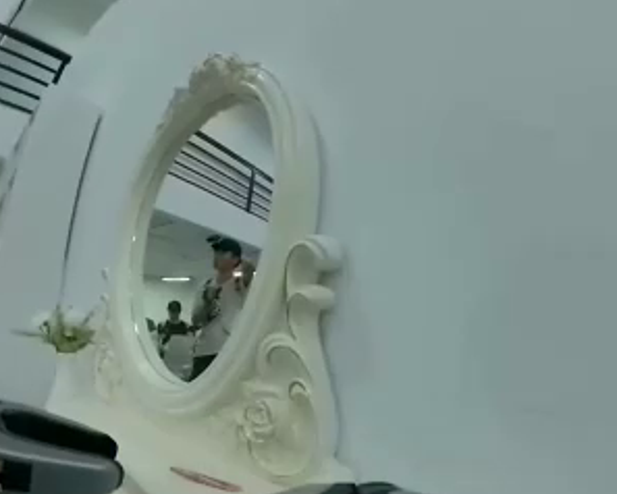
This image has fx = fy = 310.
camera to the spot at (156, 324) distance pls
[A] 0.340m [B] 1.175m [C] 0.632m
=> C
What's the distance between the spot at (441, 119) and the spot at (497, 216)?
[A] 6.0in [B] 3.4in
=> A
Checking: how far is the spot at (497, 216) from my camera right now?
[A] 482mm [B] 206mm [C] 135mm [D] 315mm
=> D
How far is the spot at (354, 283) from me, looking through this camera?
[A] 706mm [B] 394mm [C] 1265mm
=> B
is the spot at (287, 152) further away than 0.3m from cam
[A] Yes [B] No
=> A
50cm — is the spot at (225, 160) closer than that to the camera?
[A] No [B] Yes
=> A
